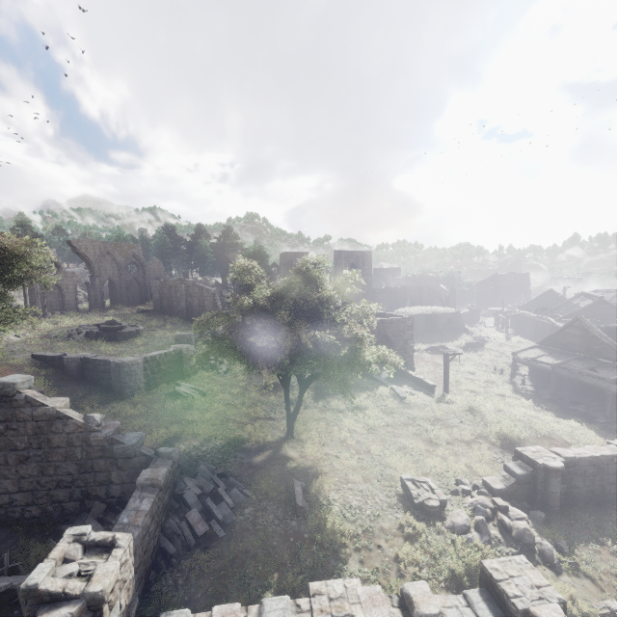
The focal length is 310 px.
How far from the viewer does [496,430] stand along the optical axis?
18.3 m

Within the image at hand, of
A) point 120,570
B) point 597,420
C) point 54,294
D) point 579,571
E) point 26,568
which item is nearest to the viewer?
point 120,570

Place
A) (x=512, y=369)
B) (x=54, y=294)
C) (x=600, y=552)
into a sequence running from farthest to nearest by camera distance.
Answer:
(x=54, y=294)
(x=512, y=369)
(x=600, y=552)

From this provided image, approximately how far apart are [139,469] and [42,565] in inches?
194

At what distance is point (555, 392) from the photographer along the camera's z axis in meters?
24.7

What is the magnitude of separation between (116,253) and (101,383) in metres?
32.3

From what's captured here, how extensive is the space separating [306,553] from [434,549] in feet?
14.2

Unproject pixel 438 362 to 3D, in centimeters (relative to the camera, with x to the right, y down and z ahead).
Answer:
(1415, 584, 3366)

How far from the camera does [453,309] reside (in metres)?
44.3

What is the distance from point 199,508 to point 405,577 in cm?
709

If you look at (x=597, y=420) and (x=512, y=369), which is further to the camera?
(x=512, y=369)

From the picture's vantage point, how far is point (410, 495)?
12422 millimetres

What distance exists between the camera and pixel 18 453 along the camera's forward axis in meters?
10.1

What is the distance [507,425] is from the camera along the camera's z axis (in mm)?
18078

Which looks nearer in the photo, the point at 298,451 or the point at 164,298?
the point at 298,451

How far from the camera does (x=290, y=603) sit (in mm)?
7203

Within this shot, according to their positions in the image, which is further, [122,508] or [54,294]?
[54,294]

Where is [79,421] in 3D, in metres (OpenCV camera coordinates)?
(-7.69, 3.81, 10.37)

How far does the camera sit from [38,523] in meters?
10.3

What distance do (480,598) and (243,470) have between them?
9304 mm

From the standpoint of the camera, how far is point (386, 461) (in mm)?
15391

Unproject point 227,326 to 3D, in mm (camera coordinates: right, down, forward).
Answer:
(-3670, 804, 13898)

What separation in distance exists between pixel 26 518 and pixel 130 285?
44.0m
